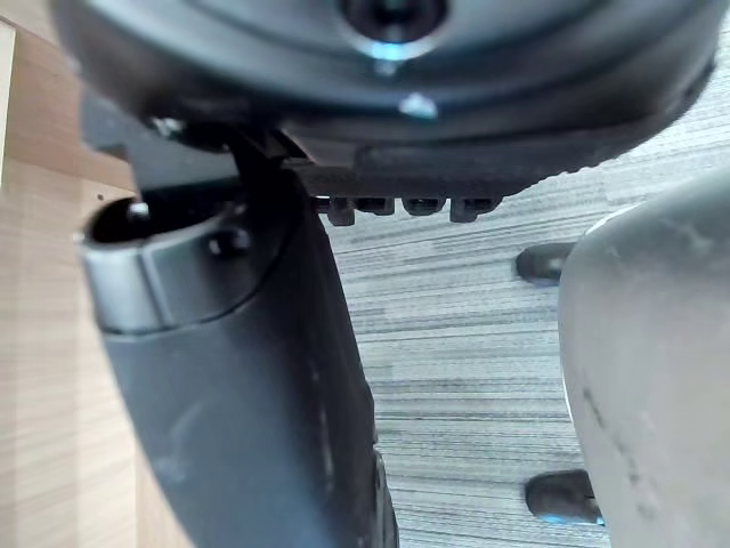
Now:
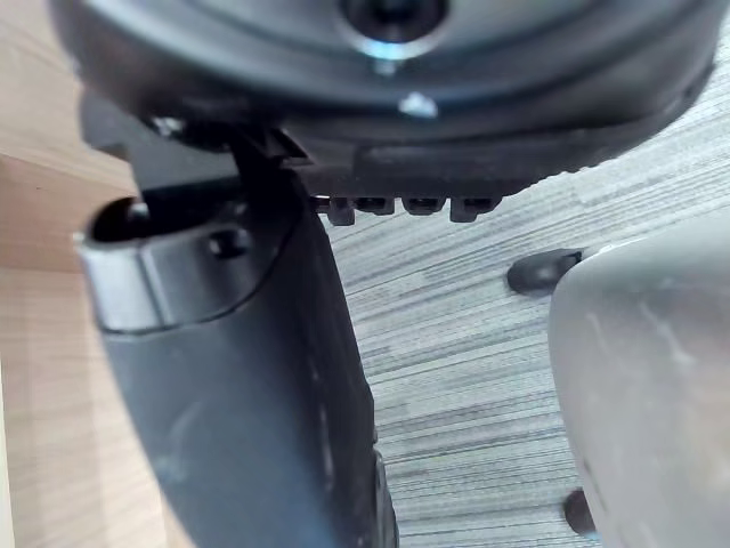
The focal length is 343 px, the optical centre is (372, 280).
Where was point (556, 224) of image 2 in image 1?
[576, 216]
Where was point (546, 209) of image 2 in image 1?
[570, 200]
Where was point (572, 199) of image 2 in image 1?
[598, 194]
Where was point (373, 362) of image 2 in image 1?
[366, 321]
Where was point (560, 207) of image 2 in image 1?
[585, 200]
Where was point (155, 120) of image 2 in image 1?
on the gripper
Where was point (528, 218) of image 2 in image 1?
[550, 206]
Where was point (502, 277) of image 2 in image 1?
[511, 261]
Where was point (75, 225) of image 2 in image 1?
hidden
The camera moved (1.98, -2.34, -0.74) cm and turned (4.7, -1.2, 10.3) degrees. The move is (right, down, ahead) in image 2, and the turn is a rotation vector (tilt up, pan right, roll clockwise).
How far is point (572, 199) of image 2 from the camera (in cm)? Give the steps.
In image 1: (598, 194)
Lens distortion: small
Corrected for the turn = (598, 194) rotated by (-4.7, 1.2, -10.3) degrees = (587, 183)
Disparity in y = 183 − 199 = -16 px
Pixels from centre = 183 − 280 = -97 px
Depth = (focal length × move down − pixels from centre × move ahead) / disparity = (343 × (-2.34) − (-97) × (-0.74)) / (-16) = (-802.62 − 71.78) / (-16) = -874.4 / (-16) = 54.6 cm
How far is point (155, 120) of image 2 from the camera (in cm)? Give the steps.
In image 1: it moves with the camera, so can't triangulate
Depth ≈ 4.8 cm
